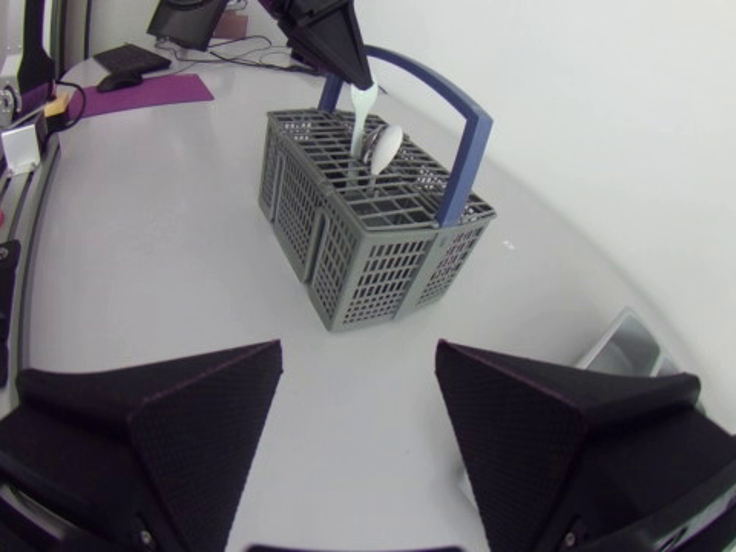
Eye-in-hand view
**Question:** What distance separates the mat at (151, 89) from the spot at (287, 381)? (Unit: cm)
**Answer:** 75.8 cm

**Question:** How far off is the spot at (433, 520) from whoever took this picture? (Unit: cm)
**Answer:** 20.7 cm

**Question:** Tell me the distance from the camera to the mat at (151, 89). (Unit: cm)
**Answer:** 60.9 cm

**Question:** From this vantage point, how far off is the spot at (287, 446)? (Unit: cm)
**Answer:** 22.5 cm

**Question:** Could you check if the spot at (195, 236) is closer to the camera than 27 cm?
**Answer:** No

